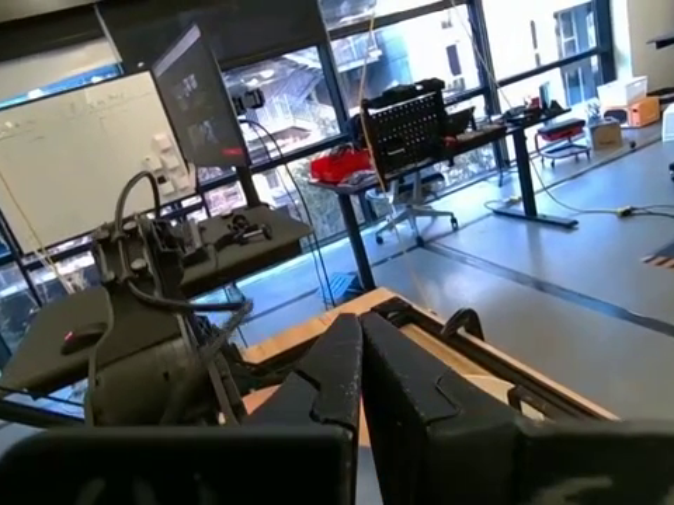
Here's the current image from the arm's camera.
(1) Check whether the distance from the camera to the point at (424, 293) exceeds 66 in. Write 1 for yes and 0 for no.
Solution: 1
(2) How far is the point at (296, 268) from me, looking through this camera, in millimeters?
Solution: About 3665 mm.
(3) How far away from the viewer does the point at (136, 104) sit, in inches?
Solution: About 113.9 in.
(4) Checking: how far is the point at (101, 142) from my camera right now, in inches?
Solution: About 112.3 in.
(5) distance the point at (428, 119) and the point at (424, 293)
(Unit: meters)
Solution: About 1.025 m.
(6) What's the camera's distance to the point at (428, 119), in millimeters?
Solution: About 2490 mm.
